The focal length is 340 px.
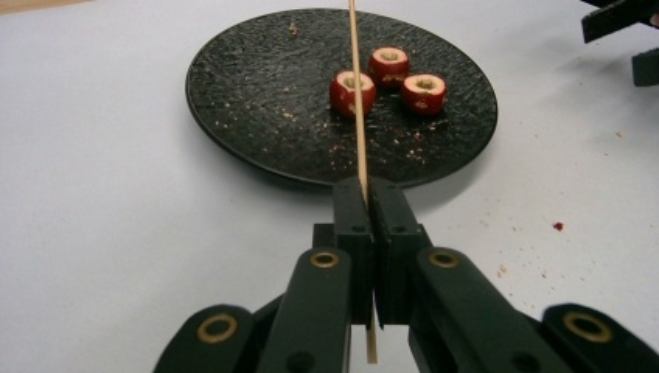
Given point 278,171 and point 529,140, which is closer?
point 278,171

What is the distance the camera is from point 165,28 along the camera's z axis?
0.302 meters

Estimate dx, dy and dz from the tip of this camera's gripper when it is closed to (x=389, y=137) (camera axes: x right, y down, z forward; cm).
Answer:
(2.8, -3.8, 9.8)

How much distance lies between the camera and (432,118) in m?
0.225

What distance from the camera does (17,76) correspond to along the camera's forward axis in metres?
0.242

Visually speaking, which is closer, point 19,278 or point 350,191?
point 350,191

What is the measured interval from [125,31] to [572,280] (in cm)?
37.5

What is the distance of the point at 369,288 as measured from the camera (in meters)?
0.080

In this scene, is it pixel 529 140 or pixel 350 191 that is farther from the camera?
pixel 529 140

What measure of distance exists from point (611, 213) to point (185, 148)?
259 millimetres

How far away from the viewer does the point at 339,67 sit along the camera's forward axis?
0.262m

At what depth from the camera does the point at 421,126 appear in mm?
219

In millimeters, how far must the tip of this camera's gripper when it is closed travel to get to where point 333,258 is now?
43

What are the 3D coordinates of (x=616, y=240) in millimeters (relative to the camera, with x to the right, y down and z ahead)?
(159, 30, 186)

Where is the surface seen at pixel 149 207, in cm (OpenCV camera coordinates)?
(-9.5, 1.1, 17.7)

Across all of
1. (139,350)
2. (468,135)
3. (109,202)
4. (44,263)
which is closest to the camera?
(139,350)

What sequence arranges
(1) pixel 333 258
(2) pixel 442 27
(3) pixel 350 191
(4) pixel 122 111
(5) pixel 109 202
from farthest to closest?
(2) pixel 442 27 → (4) pixel 122 111 → (5) pixel 109 202 → (3) pixel 350 191 → (1) pixel 333 258

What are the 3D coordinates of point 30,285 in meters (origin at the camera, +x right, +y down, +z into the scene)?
(-0.131, 0.043, 0.147)

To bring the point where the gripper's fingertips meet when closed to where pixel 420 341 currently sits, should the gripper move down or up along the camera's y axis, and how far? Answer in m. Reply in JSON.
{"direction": "down", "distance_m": 0.026}

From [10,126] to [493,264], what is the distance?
29.5 centimetres

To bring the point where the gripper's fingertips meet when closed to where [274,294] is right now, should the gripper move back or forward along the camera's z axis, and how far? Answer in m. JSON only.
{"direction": "forward", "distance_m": 0.038}

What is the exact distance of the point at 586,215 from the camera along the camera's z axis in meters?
0.196

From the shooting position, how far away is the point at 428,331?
0.229 feet

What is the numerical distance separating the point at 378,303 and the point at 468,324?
0.032 meters

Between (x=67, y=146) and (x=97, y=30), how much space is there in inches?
5.98

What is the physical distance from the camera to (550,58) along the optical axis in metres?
0.320

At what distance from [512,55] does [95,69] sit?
360mm
